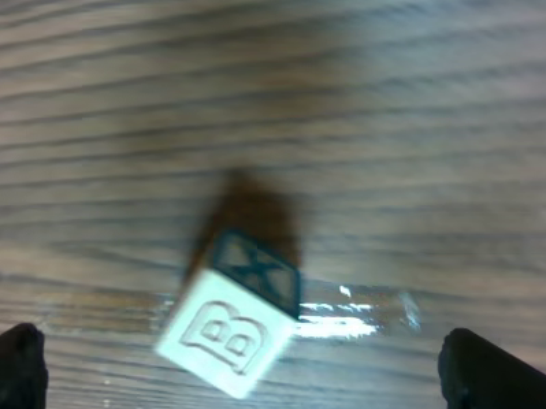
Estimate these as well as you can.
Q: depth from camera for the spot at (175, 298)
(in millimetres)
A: That's 150 millimetres.
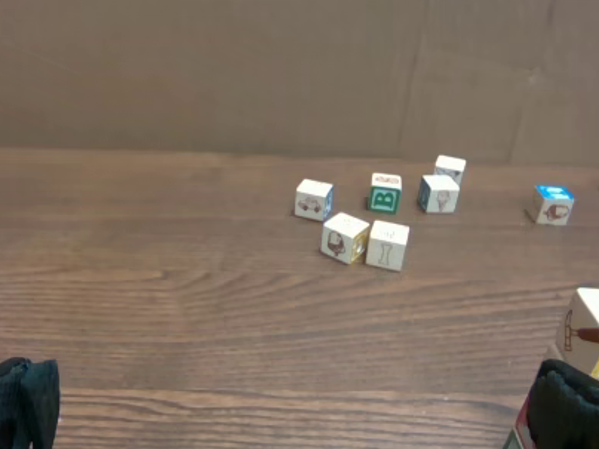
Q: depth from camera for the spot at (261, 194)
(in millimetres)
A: That's 522 millimetres.
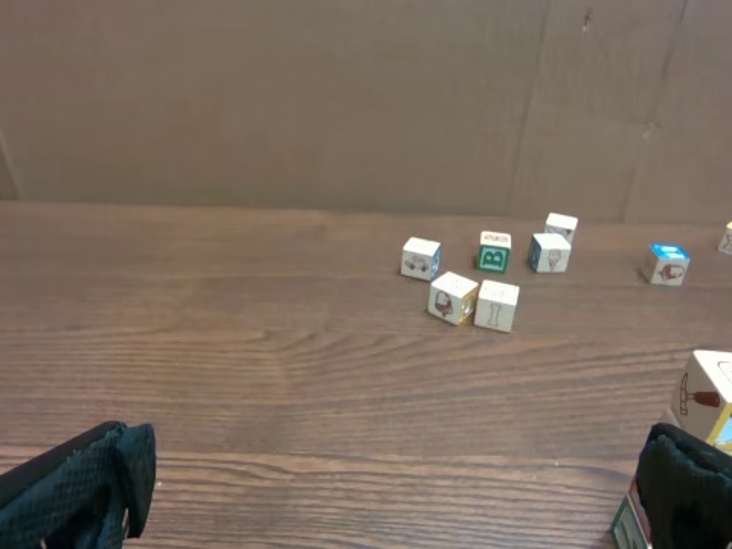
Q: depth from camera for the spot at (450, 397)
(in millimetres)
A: That's 342 millimetres.
